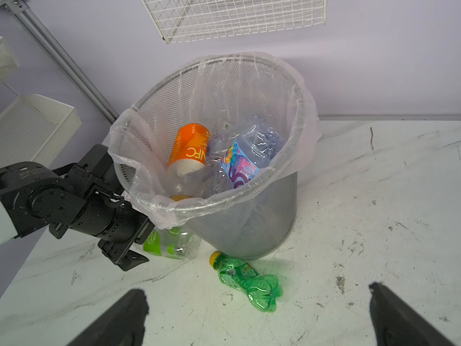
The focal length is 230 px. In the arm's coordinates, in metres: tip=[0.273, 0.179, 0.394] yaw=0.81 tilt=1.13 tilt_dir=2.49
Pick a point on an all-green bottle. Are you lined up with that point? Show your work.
All-green bottle: pixel (262, 289)
Spot straight below the gripper: (307, 341)
Error right in the picture: about -0.059 m
Error up in the picture: about 0.063 m
Picture right, in the arm's axes = (cos(yaw), sin(yaw)) = (cos(0.81), sin(0.81)) = (0.689, 0.724)
Picture up, in the arm's axes = (-sin(yaw), cos(yaw)) = (-0.724, 0.689)
Move = error right * picture right + error up * picture up = -0.059 * (0.689, 0.724) + 0.063 * (-0.724, 0.689) = (-0.086, 0.001) m
Target = tip + move = (0.273, 0.179) + (-0.086, 0.001) = (0.187, 0.180) m
Length of the move = sqrt((-0.086)^2 + 0.001^2) = 0.086 m
Lined up (within 0.02 m)? 0.086 >= 0.02, so no
